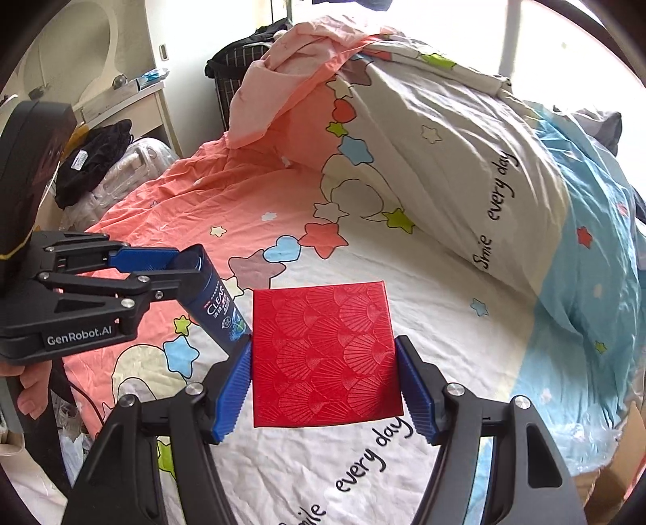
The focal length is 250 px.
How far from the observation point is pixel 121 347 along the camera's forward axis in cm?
28.6

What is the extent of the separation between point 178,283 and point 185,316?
22.9 cm

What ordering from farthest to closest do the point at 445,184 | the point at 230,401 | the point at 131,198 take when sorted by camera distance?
the point at 131,198 > the point at 445,184 > the point at 230,401

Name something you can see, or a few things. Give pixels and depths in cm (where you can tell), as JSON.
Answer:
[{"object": "flat red box", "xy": [325, 355], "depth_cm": 10.3}, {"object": "dark striped basket", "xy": [238, 53]}]

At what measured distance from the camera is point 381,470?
20.8 centimetres

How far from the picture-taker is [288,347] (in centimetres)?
10.4

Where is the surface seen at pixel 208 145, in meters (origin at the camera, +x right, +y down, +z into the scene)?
(-0.313, -0.358, 0.555)

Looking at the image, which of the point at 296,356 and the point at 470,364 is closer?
the point at 296,356

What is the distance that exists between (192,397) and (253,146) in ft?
1.772

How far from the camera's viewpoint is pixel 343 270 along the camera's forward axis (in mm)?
361

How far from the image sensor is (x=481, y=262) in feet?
1.113

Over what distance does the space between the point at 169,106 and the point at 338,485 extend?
4.000ft

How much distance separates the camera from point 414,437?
22.8 cm

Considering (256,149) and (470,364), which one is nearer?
(470,364)

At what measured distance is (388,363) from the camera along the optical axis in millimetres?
101

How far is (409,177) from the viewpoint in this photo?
34.6 centimetres

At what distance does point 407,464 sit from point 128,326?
29.0 centimetres

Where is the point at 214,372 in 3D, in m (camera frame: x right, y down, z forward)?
(-0.041, 0.036, 0.083)
